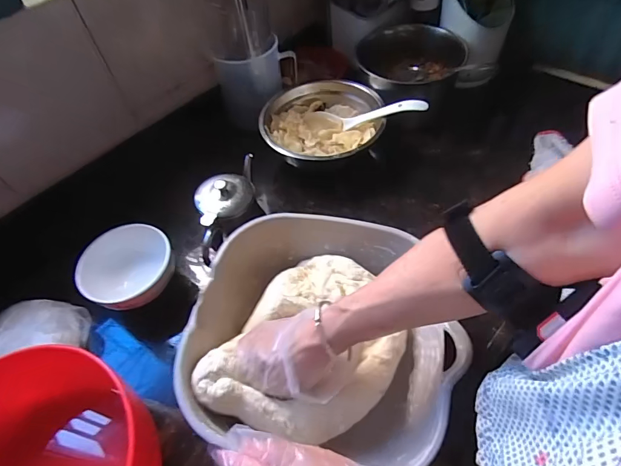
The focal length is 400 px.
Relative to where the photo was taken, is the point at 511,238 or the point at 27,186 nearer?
the point at 511,238

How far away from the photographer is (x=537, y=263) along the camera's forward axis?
0.249 metres

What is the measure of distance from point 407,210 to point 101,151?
0.474m

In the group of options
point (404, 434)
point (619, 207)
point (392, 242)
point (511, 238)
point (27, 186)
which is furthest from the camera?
point (27, 186)

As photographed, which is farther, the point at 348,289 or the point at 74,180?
the point at 74,180

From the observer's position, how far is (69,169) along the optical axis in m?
0.605

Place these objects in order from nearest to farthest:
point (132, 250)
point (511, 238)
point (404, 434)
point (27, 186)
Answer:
1. point (511, 238)
2. point (404, 434)
3. point (132, 250)
4. point (27, 186)

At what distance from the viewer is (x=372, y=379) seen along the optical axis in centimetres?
38.6

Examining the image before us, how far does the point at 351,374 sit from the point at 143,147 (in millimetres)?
483

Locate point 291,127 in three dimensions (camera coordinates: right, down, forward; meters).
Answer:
(-0.031, -0.169, 0.640)

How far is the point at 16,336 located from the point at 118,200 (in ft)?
0.766

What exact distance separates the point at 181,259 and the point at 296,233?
20.1cm

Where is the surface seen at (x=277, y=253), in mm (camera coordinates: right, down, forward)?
(-41, 26, 497)

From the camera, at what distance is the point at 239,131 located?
2.314ft

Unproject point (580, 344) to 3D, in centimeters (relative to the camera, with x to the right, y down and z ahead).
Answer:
(14.6, 6.0, 21.5)

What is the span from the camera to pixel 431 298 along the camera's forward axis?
0.285 m

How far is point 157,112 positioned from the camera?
2.127 feet

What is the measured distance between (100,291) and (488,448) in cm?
44.0

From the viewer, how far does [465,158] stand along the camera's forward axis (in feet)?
2.056

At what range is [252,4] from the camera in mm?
603

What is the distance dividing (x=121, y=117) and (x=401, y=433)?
1.879 feet

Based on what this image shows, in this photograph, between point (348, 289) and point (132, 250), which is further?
point (132, 250)

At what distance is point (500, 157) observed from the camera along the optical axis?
63.0cm
